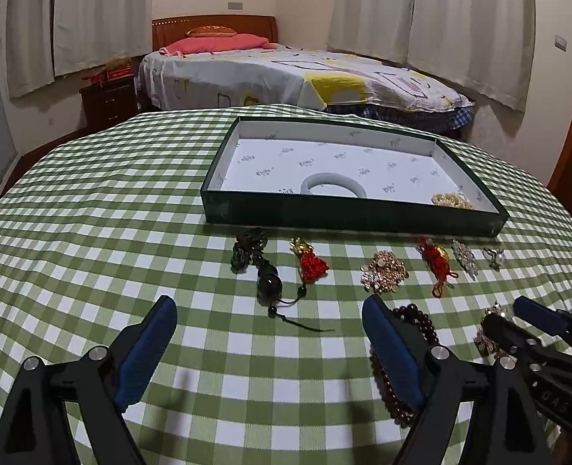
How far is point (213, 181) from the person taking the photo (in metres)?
0.245

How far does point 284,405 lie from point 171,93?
161.0cm

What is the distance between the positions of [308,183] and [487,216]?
0.202 m

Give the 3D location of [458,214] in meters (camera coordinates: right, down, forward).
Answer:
(0.170, -0.017, 0.219)

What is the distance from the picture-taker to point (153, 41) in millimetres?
1648

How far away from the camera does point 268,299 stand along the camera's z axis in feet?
0.569

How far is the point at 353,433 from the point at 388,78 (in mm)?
1182

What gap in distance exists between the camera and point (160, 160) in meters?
0.321

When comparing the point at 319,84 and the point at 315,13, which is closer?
the point at 319,84

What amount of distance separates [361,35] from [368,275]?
2154mm

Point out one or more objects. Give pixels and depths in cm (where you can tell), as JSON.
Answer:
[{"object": "bed", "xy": [292, 77], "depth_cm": 58.4}, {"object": "white bangle", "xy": [332, 180]}, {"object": "gold brooch", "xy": [383, 272], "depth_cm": 19.4}, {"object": "red tassel charm", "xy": [308, 263], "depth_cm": 19.3}, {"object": "green checked cloth", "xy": [98, 231], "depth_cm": 21.2}, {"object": "dark bead cord", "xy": [257, 261]}]

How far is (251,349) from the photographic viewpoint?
148mm

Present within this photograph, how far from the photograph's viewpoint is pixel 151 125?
435 mm

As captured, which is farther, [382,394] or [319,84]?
[319,84]

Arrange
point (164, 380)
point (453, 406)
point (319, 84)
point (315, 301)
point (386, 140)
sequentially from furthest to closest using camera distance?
point (319, 84) → point (386, 140) → point (315, 301) → point (164, 380) → point (453, 406)

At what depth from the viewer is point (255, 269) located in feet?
0.644

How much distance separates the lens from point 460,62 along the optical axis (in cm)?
111.4

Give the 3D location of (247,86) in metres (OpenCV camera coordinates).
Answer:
(-0.115, -0.454, 0.725)
